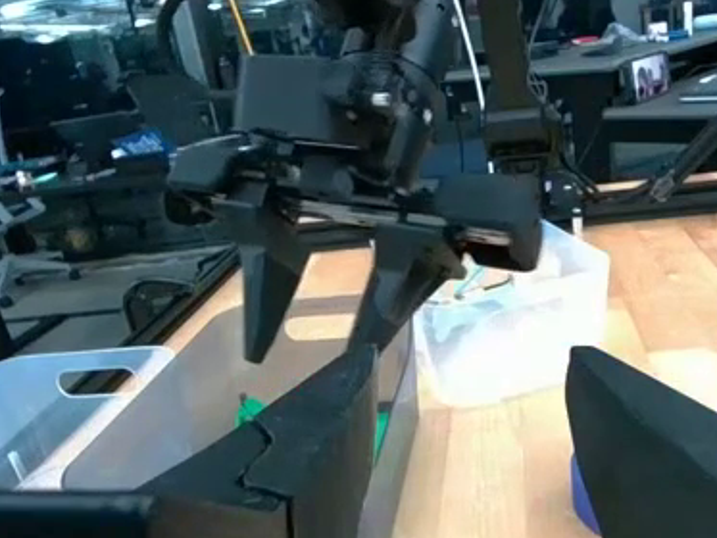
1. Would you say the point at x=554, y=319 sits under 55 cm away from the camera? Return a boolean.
true
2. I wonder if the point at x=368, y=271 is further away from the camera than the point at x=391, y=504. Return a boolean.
true
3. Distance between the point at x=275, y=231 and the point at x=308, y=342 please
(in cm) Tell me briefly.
20.3 cm
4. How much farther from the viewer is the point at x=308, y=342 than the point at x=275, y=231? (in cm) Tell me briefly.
18.9 cm more distance.
